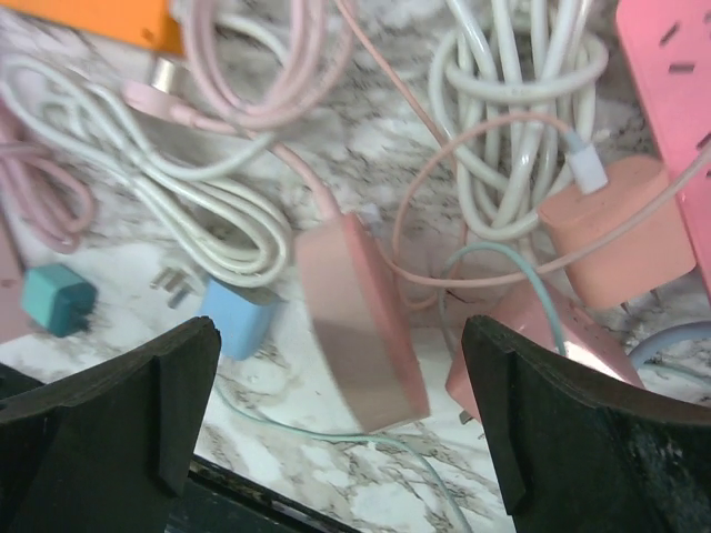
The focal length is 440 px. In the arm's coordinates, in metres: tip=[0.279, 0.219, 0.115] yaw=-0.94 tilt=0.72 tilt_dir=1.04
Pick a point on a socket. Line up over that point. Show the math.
Socket: pixel (668, 41)
Where the gripper would land: (351, 316)
Offset right in the image: about 0.105 m
Offset up in the image: about 0.098 m
Image right, in the arm's axes = (cos(yaw), sin(yaw)) = (cos(-0.94), sin(-0.94)) = (0.590, -0.808)
Image up, in the arm's axes = (-sin(yaw), cos(yaw)) = (0.808, 0.590)
Move = offset right * image right + offset up * image up = 0.105 * (0.590, -0.808) + 0.098 * (0.808, 0.590) = (0.141, -0.027) m
Target = tip + move = (0.279, 0.219) + (0.141, -0.027) = (0.420, 0.192) m
Distance to move = sqrt(0.141^2 + (-0.027)^2) = 0.144 m
Lined up before the move (within 0.02 m)? 0.144 >= 0.02, so no
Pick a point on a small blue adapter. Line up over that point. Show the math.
Small blue adapter: pixel (58, 297)
Where the gripper would land: (351, 316)
Offset right in the image: about -0.257 m
Offset up in the image: about -0.035 m, after correcting for the viewing angle (in raw pixels, the point is above the landing spot)
Image right, in the arm's axes = (cos(yaw), sin(yaw)) = (cos(-0.94), sin(-0.94)) = (0.590, -0.808)
Image up, in the arm's axes = (-sin(yaw), cos(yaw)) = (0.808, 0.590)
Move = offset right * image right + offset up * image up = -0.257 * (0.590, -0.808) + (-0.035) * (0.808, 0.590) = (-0.180, 0.187) m
Target = tip + move = (0.279, 0.219) + (-0.180, 0.187) = (0.099, 0.406) m
Distance to move = sqrt((-0.180)^2 + 0.187^2) = 0.260 m
Lined up before the move (within 0.02 m)? 0.260 >= 0.02, so no
